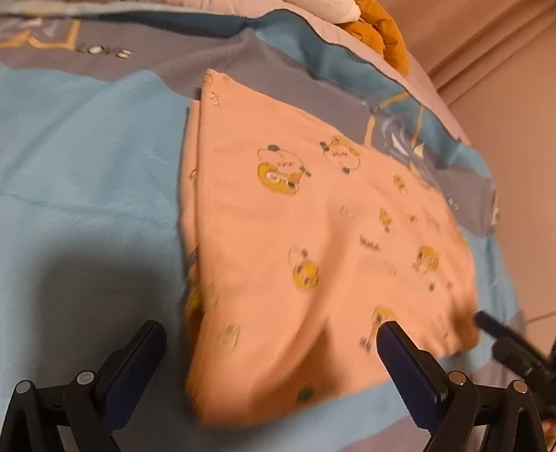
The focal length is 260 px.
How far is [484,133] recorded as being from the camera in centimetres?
93.3

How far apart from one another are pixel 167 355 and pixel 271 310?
0.187 ft

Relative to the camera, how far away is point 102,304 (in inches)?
3.65

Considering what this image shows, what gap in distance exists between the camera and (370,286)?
0.179m

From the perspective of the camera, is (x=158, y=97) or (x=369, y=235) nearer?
(x=158, y=97)

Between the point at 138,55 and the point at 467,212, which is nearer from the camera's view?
the point at 138,55

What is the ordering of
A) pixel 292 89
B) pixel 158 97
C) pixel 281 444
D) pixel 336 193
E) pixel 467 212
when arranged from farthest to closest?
pixel 467 212 → pixel 292 89 → pixel 336 193 → pixel 158 97 → pixel 281 444

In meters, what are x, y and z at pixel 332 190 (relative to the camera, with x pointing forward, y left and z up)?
(0.209, -0.045, 0.030)

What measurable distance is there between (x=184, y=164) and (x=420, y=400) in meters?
0.165

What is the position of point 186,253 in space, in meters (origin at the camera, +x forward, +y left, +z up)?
(0.125, 0.046, -0.013)

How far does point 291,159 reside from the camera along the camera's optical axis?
196 mm

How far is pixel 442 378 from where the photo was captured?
0.199ft

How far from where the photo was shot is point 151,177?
0.436 feet

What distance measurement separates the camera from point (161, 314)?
0.345 ft

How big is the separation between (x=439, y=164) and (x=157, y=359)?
1.874ft

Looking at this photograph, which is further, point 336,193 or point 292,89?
point 292,89

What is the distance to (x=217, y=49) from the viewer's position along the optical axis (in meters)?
0.219

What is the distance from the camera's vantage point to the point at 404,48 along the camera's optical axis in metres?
0.462

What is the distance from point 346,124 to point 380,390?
0.288 meters

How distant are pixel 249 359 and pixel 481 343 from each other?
36.4cm

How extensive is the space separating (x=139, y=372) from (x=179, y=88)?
195mm

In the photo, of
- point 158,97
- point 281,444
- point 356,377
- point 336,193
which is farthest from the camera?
point 336,193

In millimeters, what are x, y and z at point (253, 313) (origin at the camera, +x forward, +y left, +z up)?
(120, 12, -42)
